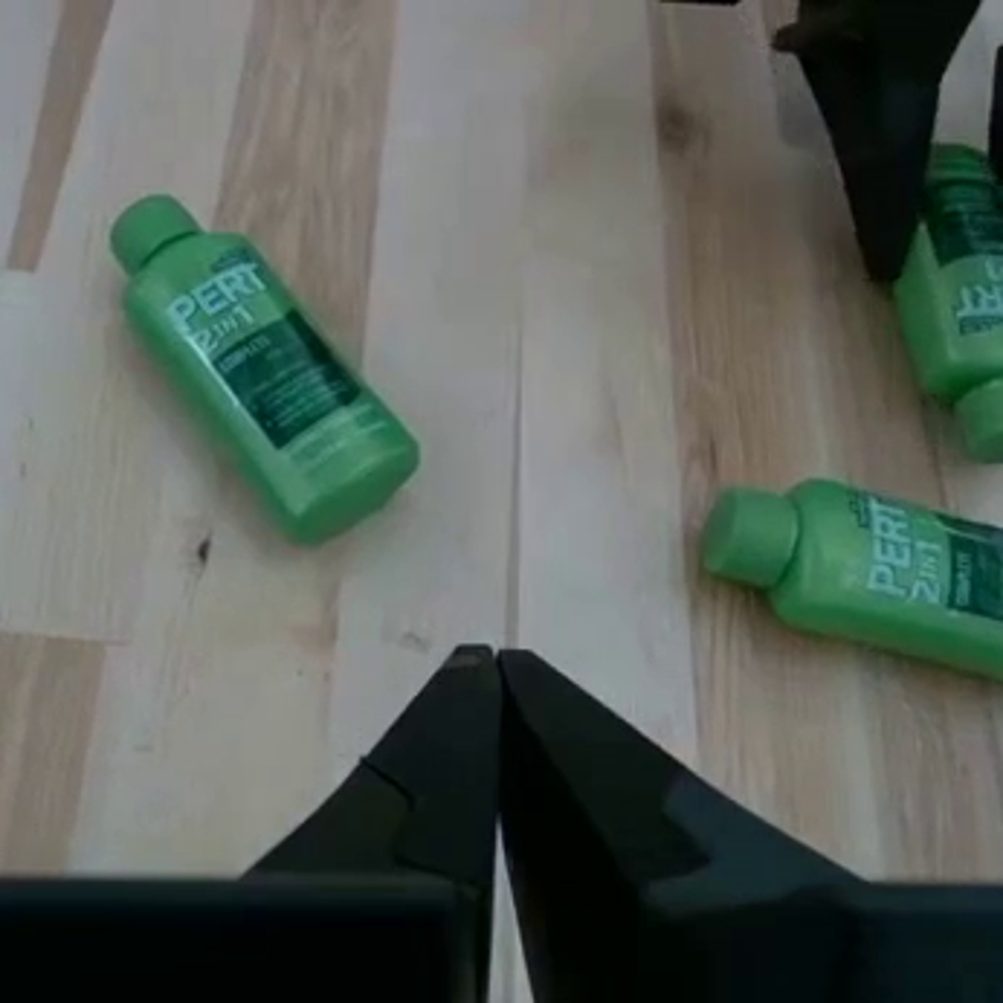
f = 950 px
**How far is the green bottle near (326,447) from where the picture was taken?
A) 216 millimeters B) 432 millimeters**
A

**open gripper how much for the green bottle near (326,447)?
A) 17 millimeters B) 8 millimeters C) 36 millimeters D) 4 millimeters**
C

